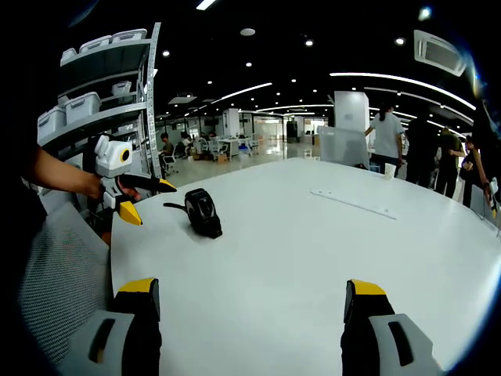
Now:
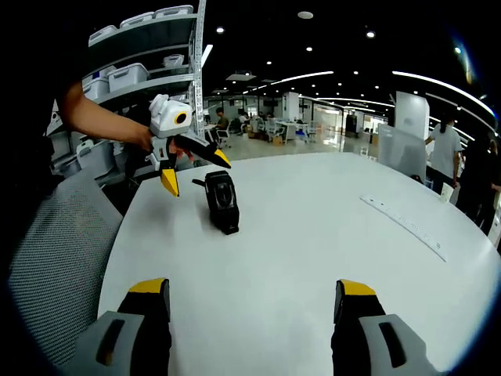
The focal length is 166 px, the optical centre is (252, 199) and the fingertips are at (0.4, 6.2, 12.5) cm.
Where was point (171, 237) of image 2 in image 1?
[165, 251]
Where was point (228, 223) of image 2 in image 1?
[213, 229]
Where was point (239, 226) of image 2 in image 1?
[222, 230]
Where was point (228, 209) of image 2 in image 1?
[211, 218]
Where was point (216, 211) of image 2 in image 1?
[201, 221]
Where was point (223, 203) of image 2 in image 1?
[207, 213]
